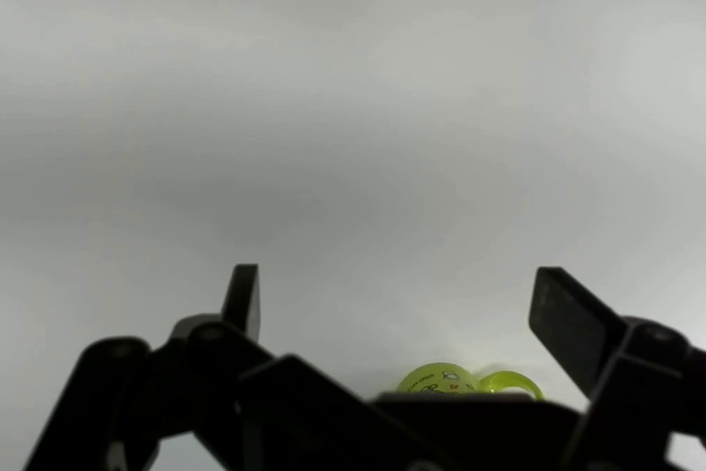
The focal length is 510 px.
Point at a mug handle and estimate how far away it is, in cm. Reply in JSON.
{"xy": [505, 379], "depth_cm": 42.8}
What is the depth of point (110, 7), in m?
0.380
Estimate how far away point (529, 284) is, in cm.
44.1
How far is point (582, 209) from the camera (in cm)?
42.9
